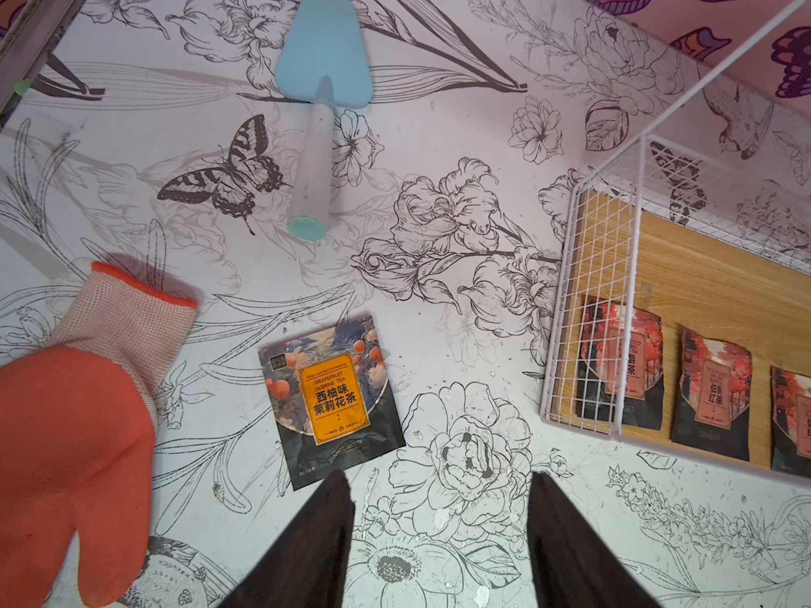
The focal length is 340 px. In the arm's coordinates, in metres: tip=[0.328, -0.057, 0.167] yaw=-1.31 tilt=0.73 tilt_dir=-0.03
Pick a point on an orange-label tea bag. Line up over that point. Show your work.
Orange-label tea bag: pixel (334, 400)
Going straight down, the gripper lands at: (388, 425)
Offset right in the picture ~ -0.037 m
Offset up in the picture ~ 0.016 m
Picture right, in the arm's axes = (cos(yaw), sin(yaw)) = (cos(-1.31), sin(-1.31)) = (0.258, -0.966)
Picture up, in the arm's axes = (-sin(yaw), cos(yaw)) = (0.966, 0.258)
Move = offset right * picture right + offset up * picture up = -0.037 * (0.258, -0.966) + 0.016 * (0.966, 0.258) = (0.006, 0.040) m
Target = tip + move = (0.328, -0.057) + (0.006, 0.040) = (0.334, -0.017) m
Distance to move = sqrt(0.006**2 + 0.040**2) = 0.040 m
Already lined up (within 0.02 m)? 0.040 >= 0.02, so no
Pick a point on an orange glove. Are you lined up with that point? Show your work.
Orange glove: pixel (60, 437)
Going straight down, the gripper lands at: (388, 425)
Offset right in the picture ~ -0.188 m
Offset up in the picture ~ -0.002 m
Picture right, in the arm's axes = (cos(yaw), sin(yaw)) = (cos(-1.31), sin(-1.31)) = (0.258, -0.966)
Picture up, in the arm's axes = (-sin(yaw), cos(yaw)) = (0.966, 0.258)
Move = offset right * picture right + offset up * picture up = -0.188 * (0.258, -0.966) + (-0.002) * (0.966, 0.258) = (-0.050, 0.181) m
Target = tip + move = (0.328, -0.057) + (-0.050, 0.181) = (0.278, 0.124) m
Distance to move = sqrt((-0.050)**2 + 0.181**2) = 0.188 m
Lined up (within 0.02 m)? 0.188 >= 0.02, so no
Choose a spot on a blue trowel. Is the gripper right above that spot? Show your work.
Blue trowel: pixel (318, 105)
Going straight down, the gripper lands at: (388, 425)
Offset right in the picture ~ -0.061 m
Offset up in the picture ~ 0.220 m
Picture right, in the arm's axes = (cos(yaw), sin(yaw)) = (cos(-1.31), sin(-1.31)) = (0.258, -0.966)
Picture up, in the arm's axes = (-sin(yaw), cos(yaw)) = (0.966, 0.258)
Move = offset right * picture right + offset up * picture up = -0.061 * (0.258, -0.966) + 0.220 * (0.966, 0.258) = (0.197, 0.116) m
Target = tip + move = (0.328, -0.057) + (0.197, 0.116) = (0.525, 0.059) m
Distance to move = sqrt(0.197**2 + 0.116**2) = 0.229 m
Lined up (within 0.02 m)? 0.229 >= 0.02, so no
